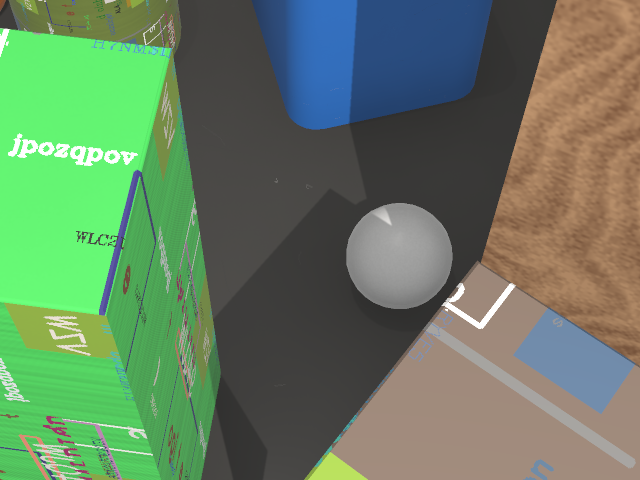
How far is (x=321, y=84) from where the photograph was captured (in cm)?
47.1

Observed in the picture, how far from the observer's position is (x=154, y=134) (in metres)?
0.264

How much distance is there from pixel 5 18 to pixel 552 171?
0.341 meters

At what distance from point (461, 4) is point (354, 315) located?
4.98 inches

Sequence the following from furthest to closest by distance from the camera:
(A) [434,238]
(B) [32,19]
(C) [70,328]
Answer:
(B) [32,19] → (A) [434,238] → (C) [70,328]

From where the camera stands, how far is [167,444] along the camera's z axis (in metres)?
0.337

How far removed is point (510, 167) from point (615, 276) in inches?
1.62

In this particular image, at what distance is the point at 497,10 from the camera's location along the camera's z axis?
1.745 ft

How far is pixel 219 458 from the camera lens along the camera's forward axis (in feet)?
1.404

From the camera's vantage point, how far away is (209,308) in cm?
38.9

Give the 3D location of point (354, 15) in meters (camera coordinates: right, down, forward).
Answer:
(0.013, -0.084, 0.438)

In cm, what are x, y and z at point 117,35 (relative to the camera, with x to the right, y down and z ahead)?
(-8.1, -8.1, 46.8)

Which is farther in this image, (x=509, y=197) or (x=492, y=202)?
(x=492, y=202)

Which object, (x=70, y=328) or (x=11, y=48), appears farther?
(x=11, y=48)

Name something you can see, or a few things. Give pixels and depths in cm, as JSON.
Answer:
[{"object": "ball", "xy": [399, 256], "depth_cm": 42.7}]

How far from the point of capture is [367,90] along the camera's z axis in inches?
19.01

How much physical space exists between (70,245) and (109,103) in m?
0.037

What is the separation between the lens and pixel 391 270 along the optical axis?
0.428 m
